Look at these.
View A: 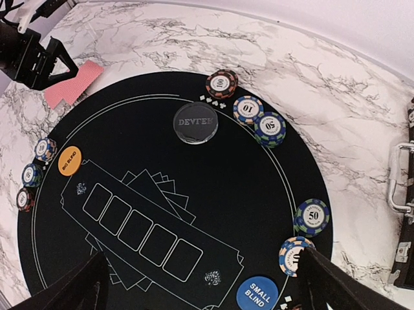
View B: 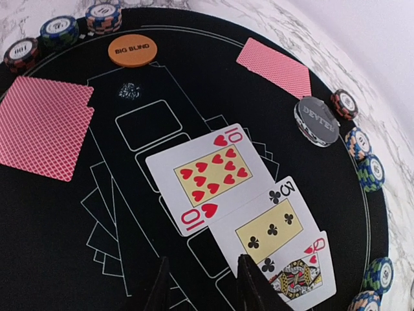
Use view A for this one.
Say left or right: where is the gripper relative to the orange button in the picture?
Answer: right
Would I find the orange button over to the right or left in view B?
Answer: left
